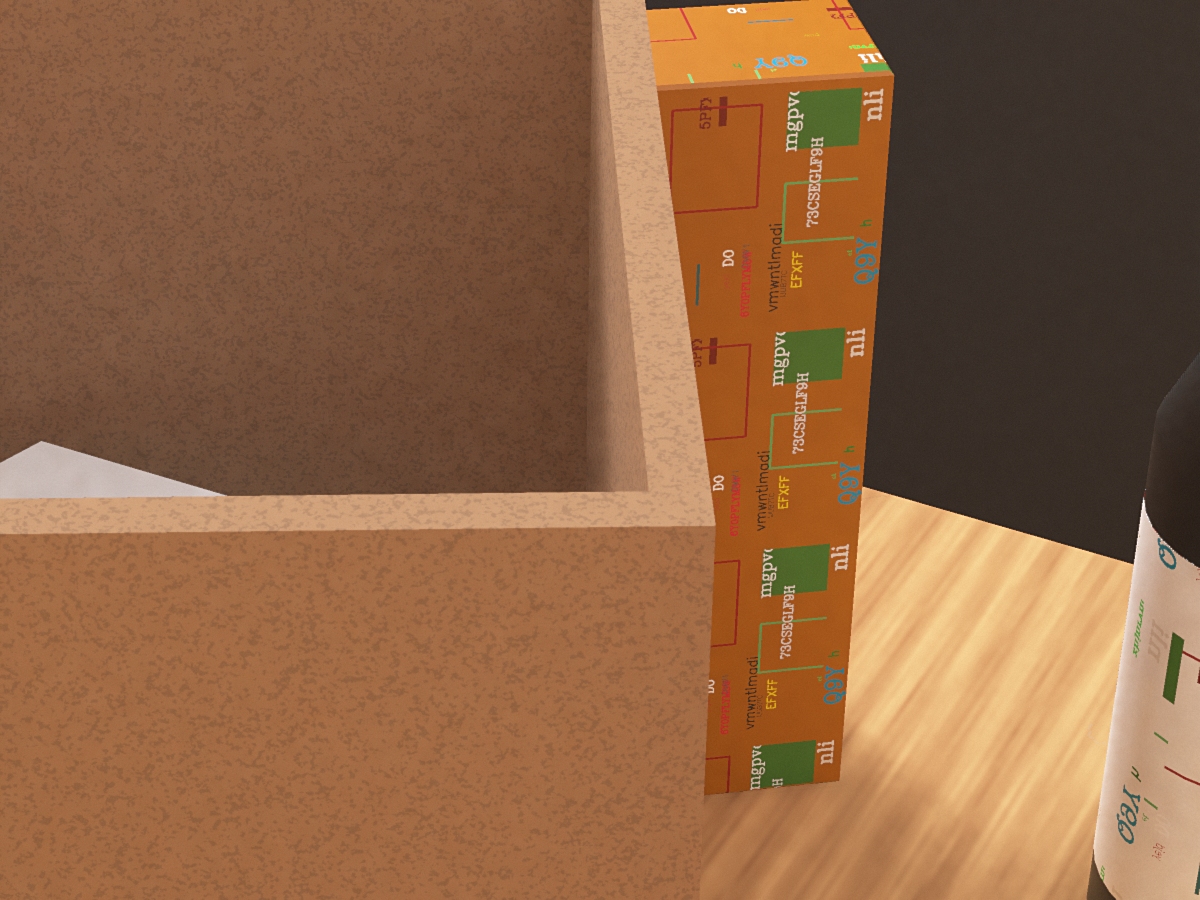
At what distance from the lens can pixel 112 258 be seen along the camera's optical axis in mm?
543

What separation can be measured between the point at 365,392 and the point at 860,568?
20.4 centimetres

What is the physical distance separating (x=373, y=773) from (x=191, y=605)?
0.117 ft

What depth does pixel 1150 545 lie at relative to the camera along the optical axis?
55.4cm

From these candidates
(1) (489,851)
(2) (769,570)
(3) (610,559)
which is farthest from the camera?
(2) (769,570)

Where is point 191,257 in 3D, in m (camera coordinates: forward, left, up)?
(0.544, 0.080, 0.038)

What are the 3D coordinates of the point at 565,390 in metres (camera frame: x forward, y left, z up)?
(0.564, 0.007, 0.012)

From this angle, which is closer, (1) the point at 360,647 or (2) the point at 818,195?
(1) the point at 360,647

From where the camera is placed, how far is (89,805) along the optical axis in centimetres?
37.1

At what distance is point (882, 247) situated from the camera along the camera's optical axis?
1096mm

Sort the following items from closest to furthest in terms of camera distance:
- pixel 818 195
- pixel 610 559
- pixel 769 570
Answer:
pixel 610 559, pixel 818 195, pixel 769 570

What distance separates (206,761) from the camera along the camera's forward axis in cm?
36.8

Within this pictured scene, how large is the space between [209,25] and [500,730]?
0.20 m

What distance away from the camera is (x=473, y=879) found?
1.249 feet

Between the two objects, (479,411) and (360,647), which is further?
(479,411)

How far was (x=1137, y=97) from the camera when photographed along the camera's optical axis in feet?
3.32

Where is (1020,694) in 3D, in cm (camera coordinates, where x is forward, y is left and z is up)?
(68.1, -10.3, -6.0)

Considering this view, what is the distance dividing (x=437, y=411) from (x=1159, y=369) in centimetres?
55.7

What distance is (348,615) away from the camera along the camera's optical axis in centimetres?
35.6

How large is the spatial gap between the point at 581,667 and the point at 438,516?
0.03 meters

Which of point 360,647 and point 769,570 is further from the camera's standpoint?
point 769,570

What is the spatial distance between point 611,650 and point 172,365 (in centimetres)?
21.9

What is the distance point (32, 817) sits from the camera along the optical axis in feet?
1.22
